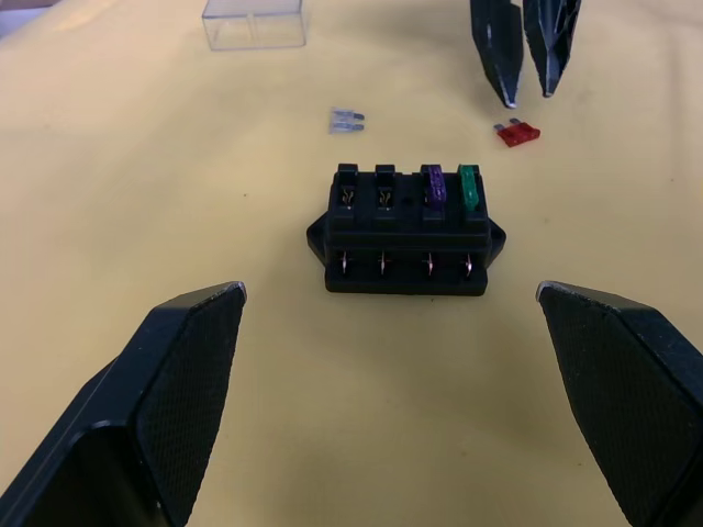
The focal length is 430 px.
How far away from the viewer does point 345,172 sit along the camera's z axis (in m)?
0.174

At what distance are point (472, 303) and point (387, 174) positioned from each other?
0.203 feet

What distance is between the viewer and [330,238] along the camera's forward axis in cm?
16.4

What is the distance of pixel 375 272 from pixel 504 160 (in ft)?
0.332

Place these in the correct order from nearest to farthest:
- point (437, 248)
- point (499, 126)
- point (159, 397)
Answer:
point (159, 397)
point (437, 248)
point (499, 126)

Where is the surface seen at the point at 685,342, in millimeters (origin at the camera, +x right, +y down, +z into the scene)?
(51, 13, 67)

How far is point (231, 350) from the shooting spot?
93mm

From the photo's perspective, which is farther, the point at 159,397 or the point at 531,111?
the point at 531,111

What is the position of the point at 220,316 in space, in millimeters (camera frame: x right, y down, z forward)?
(-27, 12, 87)

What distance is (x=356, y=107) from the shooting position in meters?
0.250

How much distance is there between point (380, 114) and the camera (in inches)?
9.68

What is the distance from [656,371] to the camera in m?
0.063

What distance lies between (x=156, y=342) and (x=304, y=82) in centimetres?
23.5

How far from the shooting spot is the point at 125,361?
0.205 feet

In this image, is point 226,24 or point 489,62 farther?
point 226,24

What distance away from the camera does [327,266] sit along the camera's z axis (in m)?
0.171

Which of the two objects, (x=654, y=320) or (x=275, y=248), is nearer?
(x=654, y=320)

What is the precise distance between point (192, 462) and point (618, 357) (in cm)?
7.3

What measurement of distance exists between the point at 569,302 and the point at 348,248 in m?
0.089

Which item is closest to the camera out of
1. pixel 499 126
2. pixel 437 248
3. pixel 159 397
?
pixel 159 397

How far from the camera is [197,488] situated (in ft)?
0.238

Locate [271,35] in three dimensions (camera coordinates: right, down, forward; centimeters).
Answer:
(-5.9, -15.5, 29.9)

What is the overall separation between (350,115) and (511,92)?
8.5 centimetres
